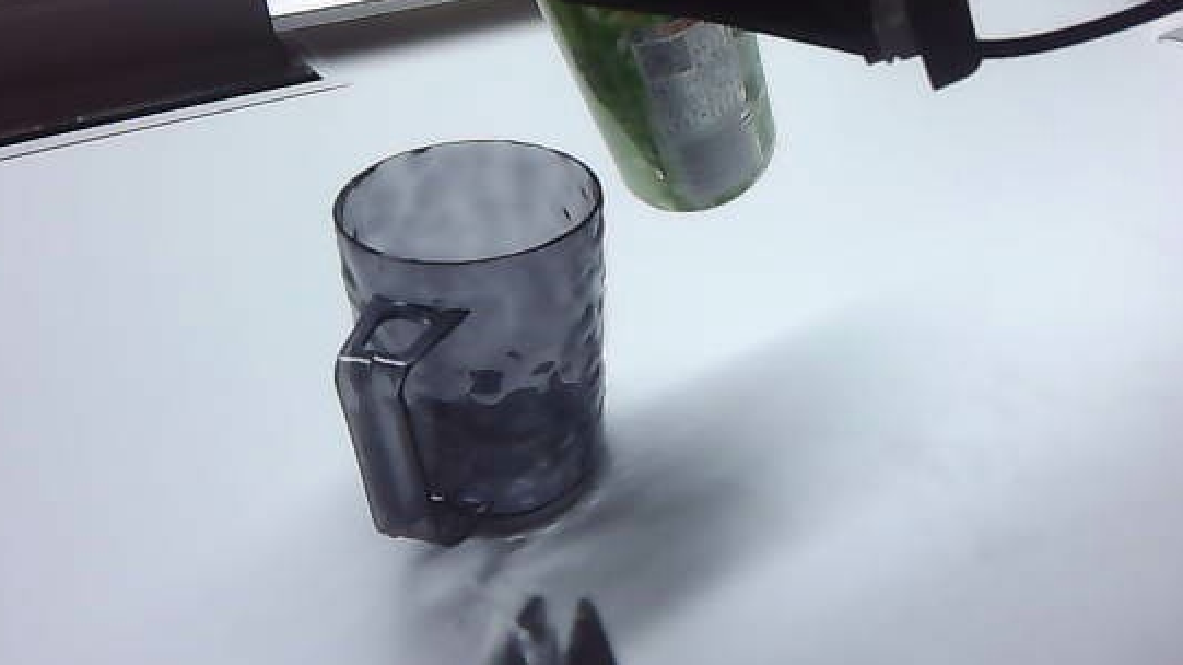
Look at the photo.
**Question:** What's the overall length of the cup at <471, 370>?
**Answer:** Looks like 116 millimetres.

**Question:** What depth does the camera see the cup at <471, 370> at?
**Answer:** It's 262 millimetres away.

